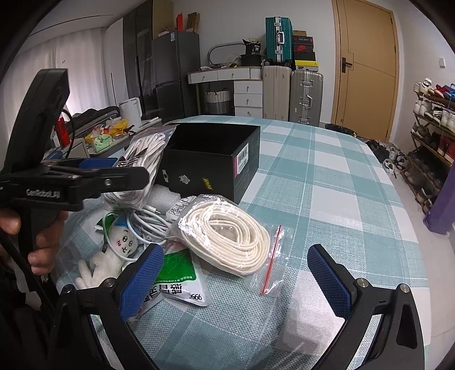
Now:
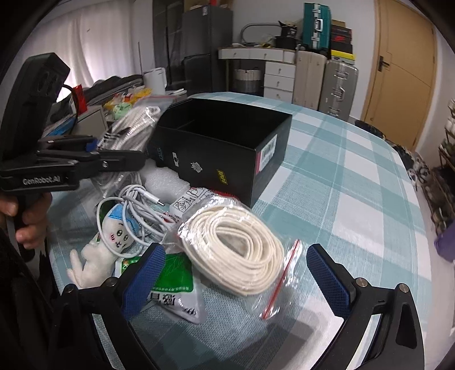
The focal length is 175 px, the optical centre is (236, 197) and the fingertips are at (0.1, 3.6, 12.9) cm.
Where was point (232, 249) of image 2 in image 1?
[224, 236]
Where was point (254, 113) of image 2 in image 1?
[228, 128]
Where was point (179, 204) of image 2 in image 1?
[174, 210]
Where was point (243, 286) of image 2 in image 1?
[239, 265]
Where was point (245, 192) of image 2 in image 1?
[228, 194]
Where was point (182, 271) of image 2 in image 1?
[184, 264]
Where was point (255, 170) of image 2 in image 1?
[234, 173]
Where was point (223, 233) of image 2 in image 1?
[215, 224]
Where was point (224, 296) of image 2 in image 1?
[224, 280]
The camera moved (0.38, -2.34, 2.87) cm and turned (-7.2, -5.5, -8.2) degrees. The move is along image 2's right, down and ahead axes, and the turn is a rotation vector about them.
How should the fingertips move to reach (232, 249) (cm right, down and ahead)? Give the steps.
Match in image 1: (224, 236)
Lens distortion: small
With the camera's turn undone = (224, 236) rotated by (7.2, 5.5, 8.2) degrees = (237, 213)
Shift in y = 213 - 249 = -36 px
Pixels from centre = 213 - 197 = 16 px
Depth = (focal length * move down - pixels from centre * move ahead) / shift = (175 * (-2.34) - 16 * 2.87) / (-36) = (-409.5 - 45.92) / (-36) = -455.42 / (-36) = 12.7 cm
Right of the camera = (x - centre x) * depth / focal length = (232 - 236) * 12.7 / 175 = -0.3 cm
Down from the camera = (y - centre y) * depth / focal length = (249 - 197) * 12.7 / 175 = 3.8 cm
From the fingertips = (right, down, depth) - fingertips = (-0.3, 3.8, 12.7) - (0.1, 3.6, 12.9) = (-0.4, 0.2, -0.2) cm
Would the fingertips close on that exact spot? yes
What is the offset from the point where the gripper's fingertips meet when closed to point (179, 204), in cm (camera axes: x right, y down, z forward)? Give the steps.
Match in image 1: (174, 210)
Lens distortion: small
With the camera's turn undone = (174, 210) rotated by (7.2, 5.5, 8.2) degrees = (193, 180)
Shift in y = 180 - 204 = -24 px
Pixels from centre = 180 - 197 = -17 px
Depth = (focal length * move down - pixels from centre * move ahead) / shift = (175 * (-2.34) - (-17) * 2.87) / (-24) = (-409.5 - (-48.79)) / (-24) = -360.71 / (-24) = 15.0 cm
Right of the camera = (x - centre x) * depth / focal length = (179 - 236) * 15.0 / 175 = -4.9 cm
Down from the camera = (y - centre y) * depth / focal length = (204 - 197) * 15.0 / 175 = 0.6 cm
From the fingertips = (right, down, depth) - fingertips = (-4.9, 0.6, 15.0) - (0.1, 3.6, 12.9) = (-5.0, -3.0, 2.1) cm
Would the fingertips close on that exact spot? no
